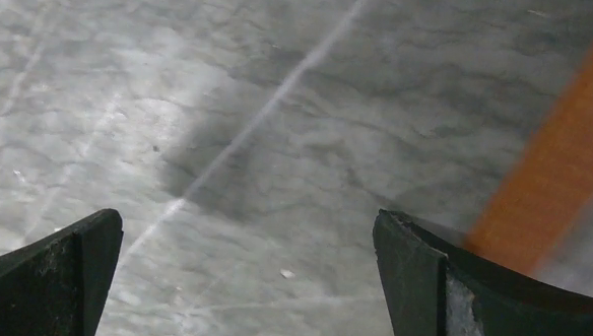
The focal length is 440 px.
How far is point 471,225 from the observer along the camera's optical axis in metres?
0.151

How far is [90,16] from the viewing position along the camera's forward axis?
144 millimetres

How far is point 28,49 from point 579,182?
0.189m

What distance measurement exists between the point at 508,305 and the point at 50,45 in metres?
0.158

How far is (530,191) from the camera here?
0.144m

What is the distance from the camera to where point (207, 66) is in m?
0.144

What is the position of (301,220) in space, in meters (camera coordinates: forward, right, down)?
(0.161, 0.001, 0.019)

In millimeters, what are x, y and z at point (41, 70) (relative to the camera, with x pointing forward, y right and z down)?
(154, -94, -36)

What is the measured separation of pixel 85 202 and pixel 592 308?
0.167 m

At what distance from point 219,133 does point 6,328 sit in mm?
89

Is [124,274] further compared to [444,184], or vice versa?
[124,274]

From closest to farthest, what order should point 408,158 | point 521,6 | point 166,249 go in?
point 521,6
point 408,158
point 166,249

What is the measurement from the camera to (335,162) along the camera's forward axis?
150 millimetres

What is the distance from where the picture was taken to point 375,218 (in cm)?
15.6

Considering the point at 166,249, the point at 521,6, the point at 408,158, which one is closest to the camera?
the point at 521,6

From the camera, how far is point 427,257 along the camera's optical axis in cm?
10.5

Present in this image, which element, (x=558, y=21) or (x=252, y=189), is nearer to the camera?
(x=558, y=21)

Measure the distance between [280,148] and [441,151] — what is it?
52 millimetres

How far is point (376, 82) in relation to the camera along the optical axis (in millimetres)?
138

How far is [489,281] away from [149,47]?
0.397 feet

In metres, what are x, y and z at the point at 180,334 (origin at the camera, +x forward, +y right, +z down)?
(0.192, -0.052, 0.074)

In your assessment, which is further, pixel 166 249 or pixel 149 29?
pixel 166 249

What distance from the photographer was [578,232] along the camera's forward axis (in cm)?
14.6
